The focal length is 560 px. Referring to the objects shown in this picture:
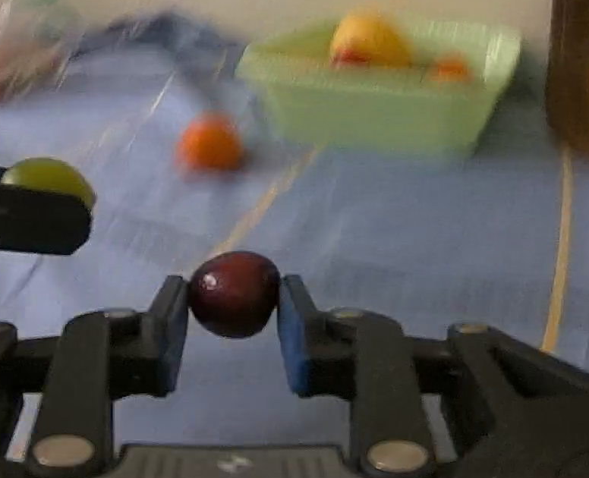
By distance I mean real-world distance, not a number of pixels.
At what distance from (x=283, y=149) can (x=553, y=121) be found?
0.569 ft

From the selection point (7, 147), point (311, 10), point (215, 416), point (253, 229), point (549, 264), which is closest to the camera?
point (215, 416)

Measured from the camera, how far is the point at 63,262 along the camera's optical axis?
0.812ft

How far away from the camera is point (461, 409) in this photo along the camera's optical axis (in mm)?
85

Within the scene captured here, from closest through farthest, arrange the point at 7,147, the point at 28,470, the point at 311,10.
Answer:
the point at 28,470 < the point at 7,147 < the point at 311,10

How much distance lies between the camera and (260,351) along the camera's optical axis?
0.20m

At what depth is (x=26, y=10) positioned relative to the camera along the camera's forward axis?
0.47 meters

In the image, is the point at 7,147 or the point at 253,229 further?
the point at 7,147

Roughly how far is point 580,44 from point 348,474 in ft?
1.34

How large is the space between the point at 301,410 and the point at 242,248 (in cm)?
9.1

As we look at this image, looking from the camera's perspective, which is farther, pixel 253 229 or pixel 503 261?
pixel 253 229

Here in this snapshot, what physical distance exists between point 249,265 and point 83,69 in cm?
41.0

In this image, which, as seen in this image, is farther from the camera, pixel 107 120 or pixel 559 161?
pixel 107 120

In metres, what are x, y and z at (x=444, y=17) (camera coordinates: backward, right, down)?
(-0.422, 0.125, -0.174)

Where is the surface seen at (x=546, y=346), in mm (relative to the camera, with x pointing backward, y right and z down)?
(-187, 90, 40)

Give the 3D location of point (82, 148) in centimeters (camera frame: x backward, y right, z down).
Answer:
(-34.2, -13.5, -5.7)

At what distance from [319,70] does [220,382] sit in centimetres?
19.5

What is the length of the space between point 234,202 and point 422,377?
0.648ft

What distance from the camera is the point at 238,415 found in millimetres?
178

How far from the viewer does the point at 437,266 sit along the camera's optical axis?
0.748ft

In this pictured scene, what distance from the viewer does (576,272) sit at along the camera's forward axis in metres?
0.21

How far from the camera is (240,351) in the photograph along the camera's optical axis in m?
0.20

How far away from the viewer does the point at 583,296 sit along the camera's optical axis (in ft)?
0.67
